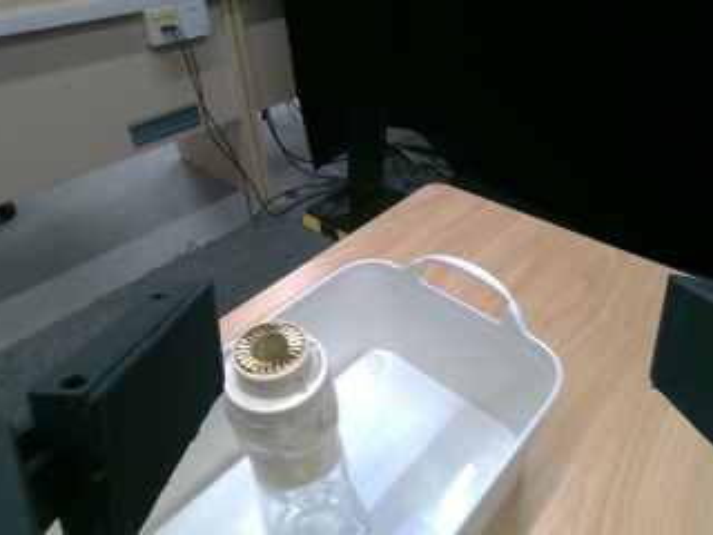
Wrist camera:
Distance of the spot at pixel <16, 206> from the lens? Don't use digits. Answer: one hundred eighty-six centimetres
closer one? the white tub at pixel <491, 335> / the spot at pixel <680, 342> Answer: the spot at pixel <680, 342>
The spot at pixel <310, 493> is how far from the camera? Don't use digits. Answer: twenty-three centimetres
From the camera, how far is the spot at pixel <386, 179>? Don't use digits. Answer: one hundred eighty-seven centimetres
How far does the spot at pixel <424, 159> lie from the point of view of this shot? Don't use digits. Answer: one hundred eighty-seven centimetres
what depth is the spot at pixel <310, 224> at
Don't use digits. Answer: one hundred sixty-nine centimetres
